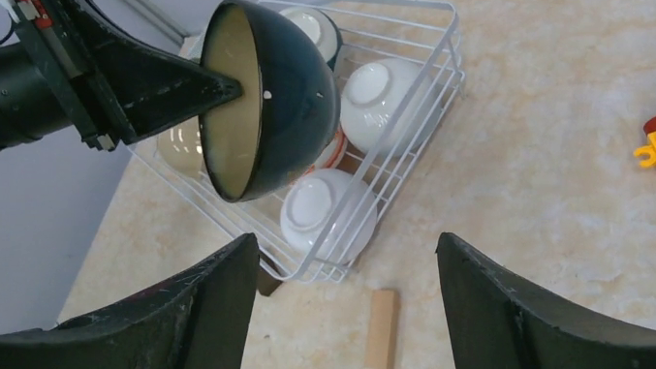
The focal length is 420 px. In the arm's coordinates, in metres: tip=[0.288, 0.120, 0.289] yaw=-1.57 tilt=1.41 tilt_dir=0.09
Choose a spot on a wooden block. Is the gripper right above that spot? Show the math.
Wooden block: pixel (383, 333)
Where the gripper would land: (508, 345)
Gap right in the picture ~ -0.113 m
Gap up in the picture ~ 0.018 m
Picture right, in the arm's axes = (cos(yaw), sin(yaw)) = (cos(-1.57), sin(-1.57)) = (0.001, -1.000)
Picture up, in the arm's axes = (-sin(yaw), cos(yaw)) = (1.000, 0.001)
Move = gap right * picture right + gap up * picture up = -0.113 * (0.001, -1.000) + 0.018 * (1.000, 0.001) = (0.018, 0.113) m
Goal = tip + move = (0.288, 0.120) + (0.018, 0.113) = (0.306, 0.233) m
Length of the move = sqrt(0.018**2 + 0.113**2) = 0.114 m
Lined up (within 0.02 m)? 0.114 >= 0.02, so no
